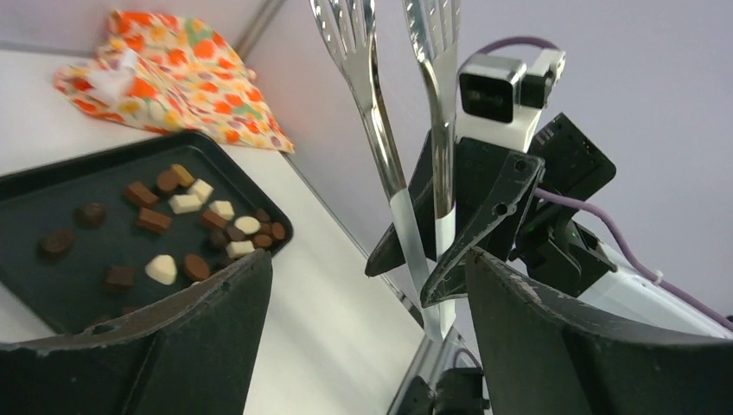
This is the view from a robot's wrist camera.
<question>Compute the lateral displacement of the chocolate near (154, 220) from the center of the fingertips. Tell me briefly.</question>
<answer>Something like 10.4 in to the left.</answer>
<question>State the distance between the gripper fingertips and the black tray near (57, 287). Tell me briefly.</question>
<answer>The gap is 14.8 in.</answer>
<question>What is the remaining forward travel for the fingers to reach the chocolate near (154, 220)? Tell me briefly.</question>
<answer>About 7.8 in.</answer>
